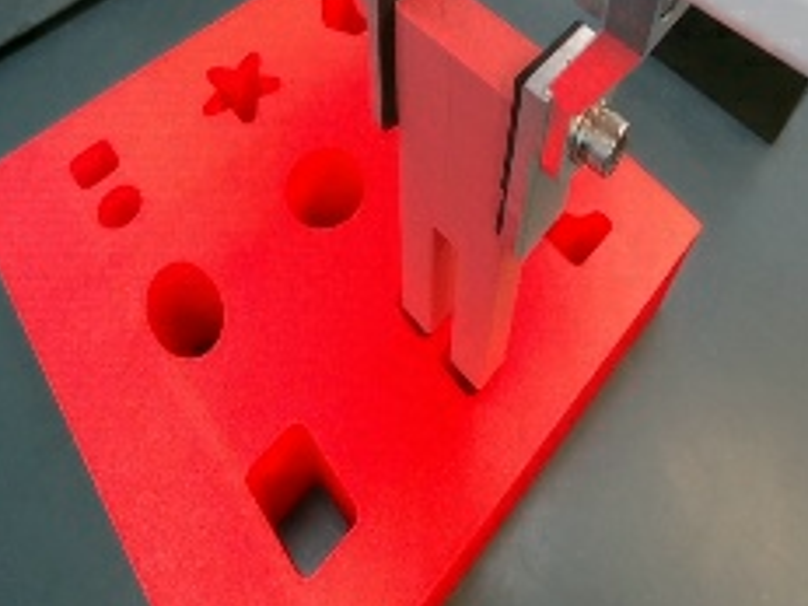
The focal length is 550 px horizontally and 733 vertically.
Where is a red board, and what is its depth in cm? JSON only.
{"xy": [201, 278], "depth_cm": 22.2}
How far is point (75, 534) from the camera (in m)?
0.220
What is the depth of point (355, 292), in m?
0.215
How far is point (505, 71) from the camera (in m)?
0.115
